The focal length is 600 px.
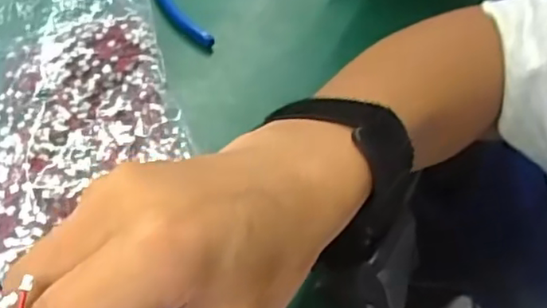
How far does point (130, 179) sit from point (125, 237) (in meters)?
0.020

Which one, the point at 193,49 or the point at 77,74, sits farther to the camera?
the point at 193,49

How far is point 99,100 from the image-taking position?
387 mm

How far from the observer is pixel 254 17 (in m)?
0.476

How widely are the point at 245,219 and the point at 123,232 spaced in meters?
0.040

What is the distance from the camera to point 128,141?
0.368 m

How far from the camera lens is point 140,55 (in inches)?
16.14

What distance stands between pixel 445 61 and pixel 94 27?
0.226 metres

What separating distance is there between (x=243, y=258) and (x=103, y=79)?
0.797 ft

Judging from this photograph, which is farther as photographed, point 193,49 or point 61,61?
point 193,49

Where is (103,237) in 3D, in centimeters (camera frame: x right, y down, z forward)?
(-5.1, 2.5, 17.5)

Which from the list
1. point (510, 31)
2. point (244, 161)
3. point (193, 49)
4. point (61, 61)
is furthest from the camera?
point (193, 49)

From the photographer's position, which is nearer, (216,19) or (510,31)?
(510,31)

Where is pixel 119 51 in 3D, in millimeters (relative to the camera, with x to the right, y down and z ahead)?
(-107, -71, 402)

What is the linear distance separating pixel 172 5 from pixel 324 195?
0.942 feet

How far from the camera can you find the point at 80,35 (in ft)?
1.307

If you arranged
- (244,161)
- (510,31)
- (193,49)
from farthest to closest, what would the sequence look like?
(193,49)
(510,31)
(244,161)

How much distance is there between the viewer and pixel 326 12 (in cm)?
49.2

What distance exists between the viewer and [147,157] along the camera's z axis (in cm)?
37.1

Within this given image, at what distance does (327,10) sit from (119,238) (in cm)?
36.3

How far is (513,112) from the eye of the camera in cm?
35.1

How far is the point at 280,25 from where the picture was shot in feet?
1.572

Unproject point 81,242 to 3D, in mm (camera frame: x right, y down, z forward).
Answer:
(-58, 27, 177)
